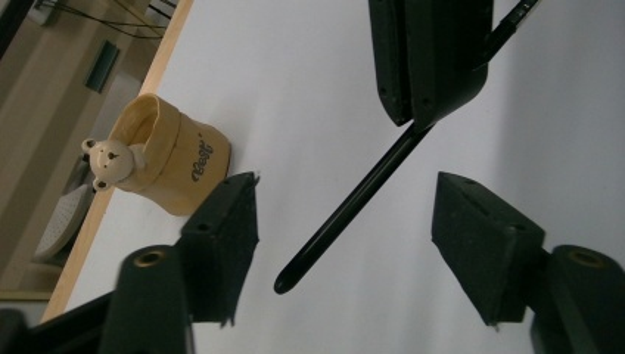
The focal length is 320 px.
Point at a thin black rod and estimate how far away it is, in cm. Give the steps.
Position in the image: (294, 272)
Edges: (276, 291), (416, 132)
Span in the image = sqrt((416 - 276)^2 + (291 - 132)^2) = 212 px
Actual span: about 6.3 cm
Depth = focal length * actual span / span in the image = 320 * 6.3 / 212 = 9.5 cm
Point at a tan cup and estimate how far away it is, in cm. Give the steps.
Position in the image: (180, 174)
Edges: (145, 195), (188, 118)
Span in the image = sqrt((188 - 145)^2 + (195 - 118)^2) = 88 px
Actual span: about 6.9 cm
Depth = focal length * actual span / span in the image = 320 * 6.9 / 88 = 25.1 cm
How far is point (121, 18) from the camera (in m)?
1.306
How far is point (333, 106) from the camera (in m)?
0.248
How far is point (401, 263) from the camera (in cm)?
18.1
